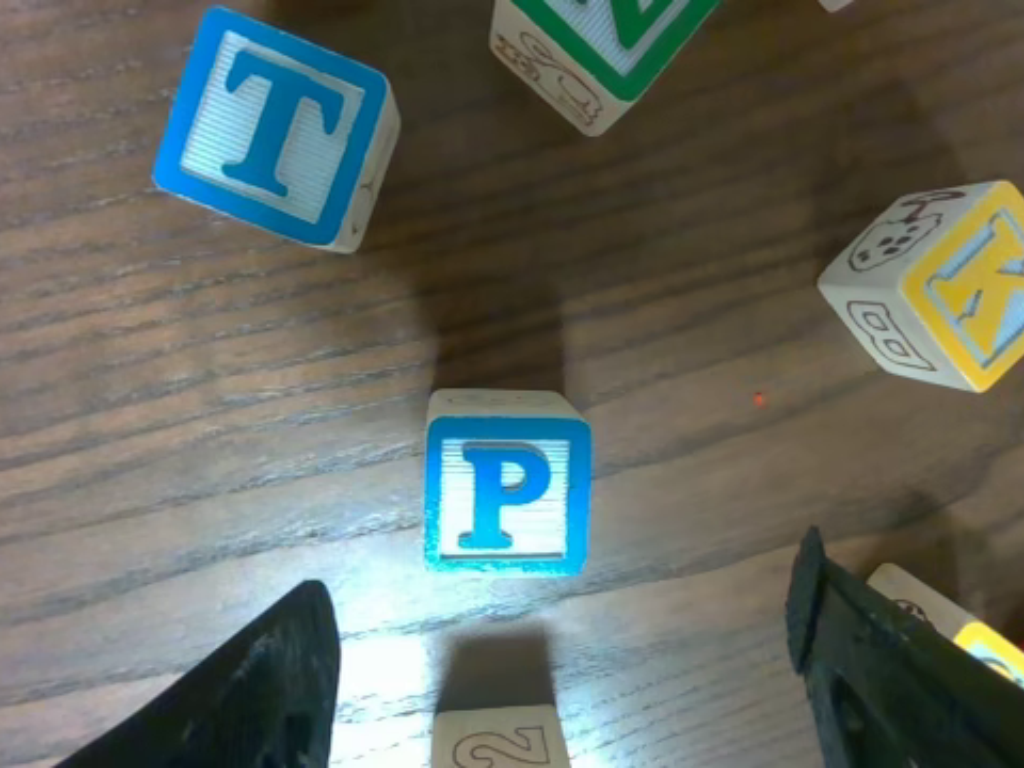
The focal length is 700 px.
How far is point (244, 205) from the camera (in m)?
0.110
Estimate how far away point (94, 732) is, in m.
0.149
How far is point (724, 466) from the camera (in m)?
0.161
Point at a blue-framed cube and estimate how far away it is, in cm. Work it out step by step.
Location: (506, 446)
Edges: (425, 479), (589, 485)
Size in the image = √((589 − 425)² + (485 − 479)²) = 164 px
Real size ≈ 2.9 cm
Depth = focal length × real size ÷ size in the image = 700 × 2.9 ÷ 164 = 12.4 cm
